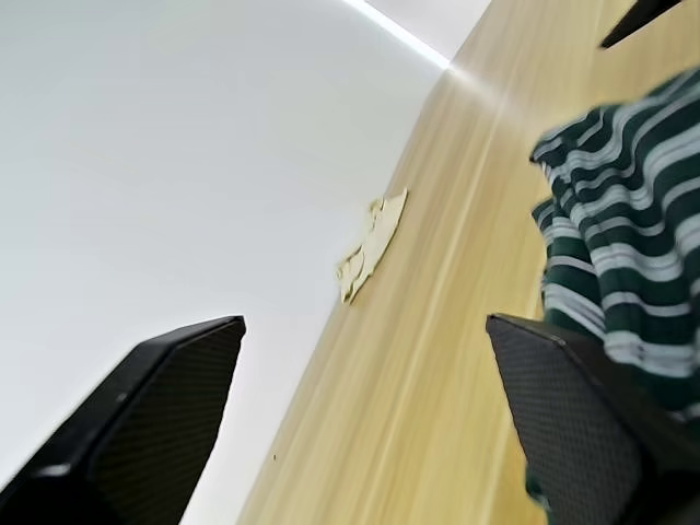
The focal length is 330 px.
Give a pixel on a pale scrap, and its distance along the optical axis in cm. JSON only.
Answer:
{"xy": [368, 246], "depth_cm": 63.4}

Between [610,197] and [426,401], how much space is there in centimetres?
18.0

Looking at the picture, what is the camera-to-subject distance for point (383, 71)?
792mm

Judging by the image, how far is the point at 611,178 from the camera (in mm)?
174

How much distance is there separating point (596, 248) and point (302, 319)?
512 mm

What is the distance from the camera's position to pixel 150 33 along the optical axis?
616 millimetres

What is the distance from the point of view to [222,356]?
8.6 cm

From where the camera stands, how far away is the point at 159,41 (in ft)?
2.033

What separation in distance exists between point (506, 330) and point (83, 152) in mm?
691

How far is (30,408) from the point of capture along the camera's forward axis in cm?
45.6

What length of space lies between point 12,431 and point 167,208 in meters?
0.384

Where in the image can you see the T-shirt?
(625, 251)

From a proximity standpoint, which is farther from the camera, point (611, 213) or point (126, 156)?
point (126, 156)

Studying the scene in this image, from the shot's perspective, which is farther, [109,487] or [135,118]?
[135,118]

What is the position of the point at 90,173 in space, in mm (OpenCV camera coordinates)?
(-425, -176, 531)

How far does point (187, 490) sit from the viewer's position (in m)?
0.069

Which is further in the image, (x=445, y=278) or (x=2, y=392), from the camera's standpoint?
(x=2, y=392)

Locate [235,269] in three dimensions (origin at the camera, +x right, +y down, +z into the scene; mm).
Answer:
(-211, -24, 585)

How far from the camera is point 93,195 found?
526mm
